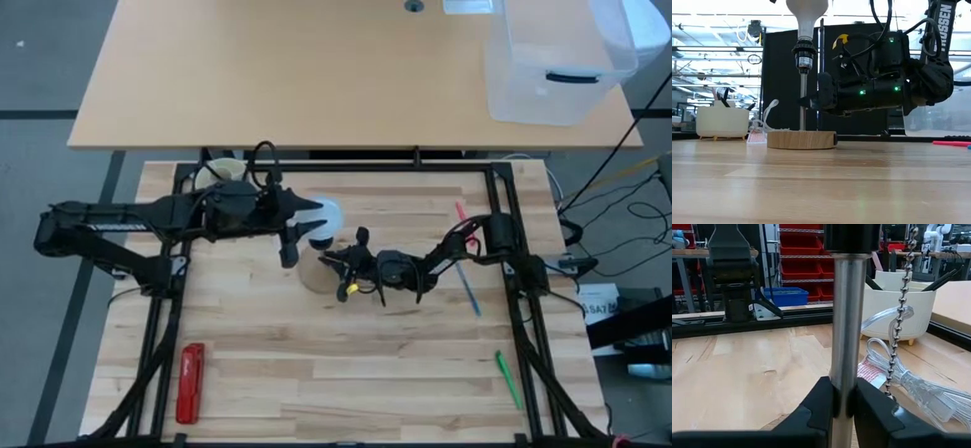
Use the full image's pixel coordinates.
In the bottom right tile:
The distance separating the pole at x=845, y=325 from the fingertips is 0.04 m.
